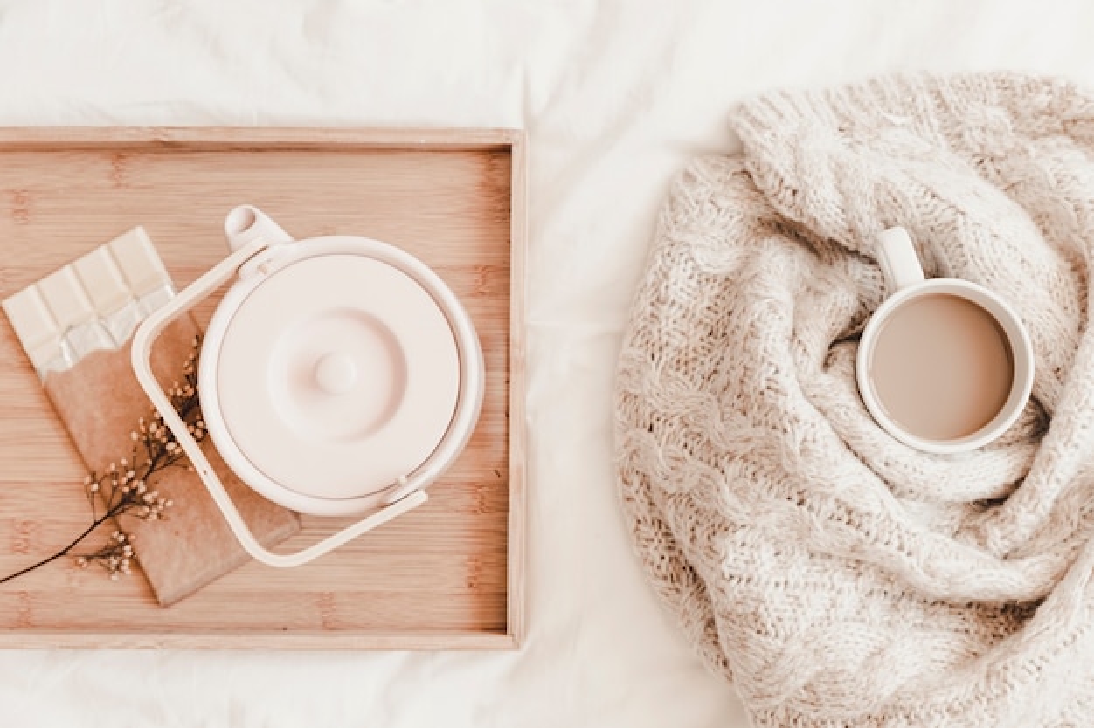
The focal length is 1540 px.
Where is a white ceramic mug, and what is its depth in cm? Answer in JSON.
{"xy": [941, 357], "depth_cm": 76.4}
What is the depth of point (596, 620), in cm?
82.2
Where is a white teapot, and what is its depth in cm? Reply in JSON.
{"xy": [325, 377], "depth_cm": 72.8}
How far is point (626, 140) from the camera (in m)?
0.838
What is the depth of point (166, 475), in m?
0.808
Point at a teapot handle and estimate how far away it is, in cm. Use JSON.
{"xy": [196, 451], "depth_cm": 73.8}
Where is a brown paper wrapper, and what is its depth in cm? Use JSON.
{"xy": [191, 512], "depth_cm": 80.6}
